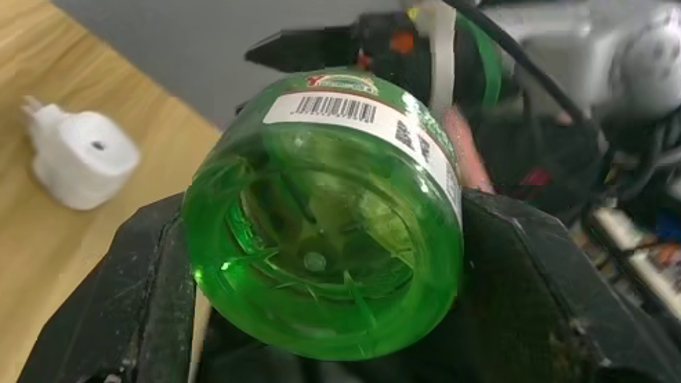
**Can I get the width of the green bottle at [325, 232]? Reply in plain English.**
The green bottle at [325, 232] is approximately 0.044 meters in width.

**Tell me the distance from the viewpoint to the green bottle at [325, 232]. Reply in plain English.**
The green bottle at [325, 232] has a depth from the camera of 0.090 meters.

